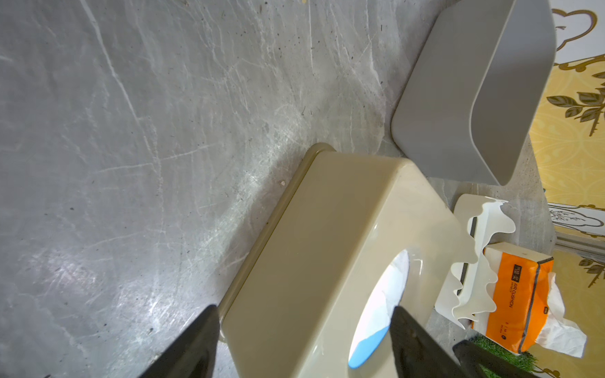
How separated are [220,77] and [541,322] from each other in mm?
586

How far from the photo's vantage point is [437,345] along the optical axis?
7.1 centimetres

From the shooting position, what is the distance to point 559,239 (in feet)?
2.326

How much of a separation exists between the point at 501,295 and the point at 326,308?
446 mm

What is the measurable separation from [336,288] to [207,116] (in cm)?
14.6

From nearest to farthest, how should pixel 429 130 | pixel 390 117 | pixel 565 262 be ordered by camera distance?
1. pixel 429 130
2. pixel 390 117
3. pixel 565 262

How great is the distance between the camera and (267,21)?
186 mm

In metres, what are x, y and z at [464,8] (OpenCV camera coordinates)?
(0.178, -0.186, 0.253)

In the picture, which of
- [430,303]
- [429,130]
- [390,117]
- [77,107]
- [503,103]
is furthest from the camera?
[503,103]

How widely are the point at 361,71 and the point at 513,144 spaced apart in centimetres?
19.7

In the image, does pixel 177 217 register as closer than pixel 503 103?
Yes

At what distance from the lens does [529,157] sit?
509 millimetres

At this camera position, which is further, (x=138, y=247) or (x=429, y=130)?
(x=429, y=130)

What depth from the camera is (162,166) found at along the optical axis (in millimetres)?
163

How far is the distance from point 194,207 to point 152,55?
0.332ft

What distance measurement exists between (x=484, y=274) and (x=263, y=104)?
0.483 m

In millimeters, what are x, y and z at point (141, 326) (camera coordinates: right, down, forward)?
(-119, 95, 168)

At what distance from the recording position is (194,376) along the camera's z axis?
0.256 feet

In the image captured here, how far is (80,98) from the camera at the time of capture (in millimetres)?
137

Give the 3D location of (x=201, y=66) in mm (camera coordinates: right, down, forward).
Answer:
(-74, -83, 167)

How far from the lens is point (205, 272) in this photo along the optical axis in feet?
0.612

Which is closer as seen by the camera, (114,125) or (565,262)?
(114,125)

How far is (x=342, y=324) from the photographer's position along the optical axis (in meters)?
0.143
